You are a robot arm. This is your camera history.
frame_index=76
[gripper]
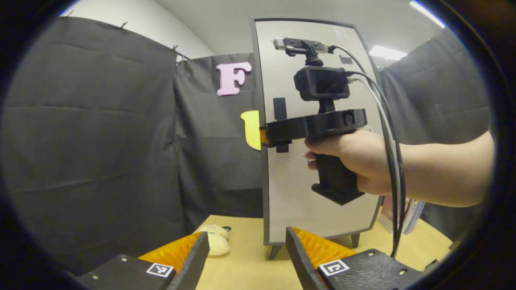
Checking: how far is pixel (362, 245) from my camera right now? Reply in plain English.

Looks like 18.4 inches.

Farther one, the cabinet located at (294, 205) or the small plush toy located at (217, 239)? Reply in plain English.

I'd go with the small plush toy.

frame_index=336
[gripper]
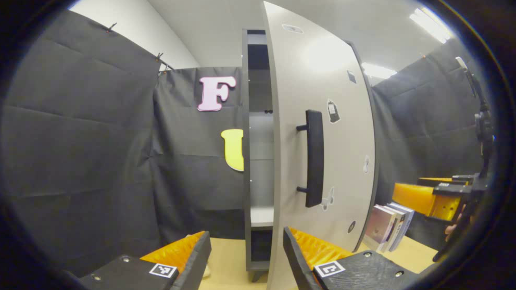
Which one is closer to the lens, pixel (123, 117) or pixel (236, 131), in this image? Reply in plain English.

That's pixel (123, 117).

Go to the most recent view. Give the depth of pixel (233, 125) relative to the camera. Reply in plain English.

The depth is 42.6 inches.

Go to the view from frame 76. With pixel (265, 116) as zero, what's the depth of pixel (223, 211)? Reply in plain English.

By about 24.9 inches.

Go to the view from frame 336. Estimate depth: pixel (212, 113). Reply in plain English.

Estimated at 42.8 inches.

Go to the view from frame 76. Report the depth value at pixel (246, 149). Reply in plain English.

About 41.8 inches from the camera.

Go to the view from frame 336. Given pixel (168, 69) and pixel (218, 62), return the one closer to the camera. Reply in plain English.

Pixel (168, 69) is closer.

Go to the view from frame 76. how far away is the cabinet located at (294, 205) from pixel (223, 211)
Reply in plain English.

About 30.4 inches apart.

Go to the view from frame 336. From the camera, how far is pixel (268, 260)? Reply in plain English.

17.2 inches or so.

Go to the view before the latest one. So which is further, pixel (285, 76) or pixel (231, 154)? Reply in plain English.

Pixel (231, 154), it's more distant.

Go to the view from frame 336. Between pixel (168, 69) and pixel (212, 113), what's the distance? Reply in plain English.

It's about 30.0 inches.

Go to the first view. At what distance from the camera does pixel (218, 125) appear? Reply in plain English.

Looks like 42.5 inches.

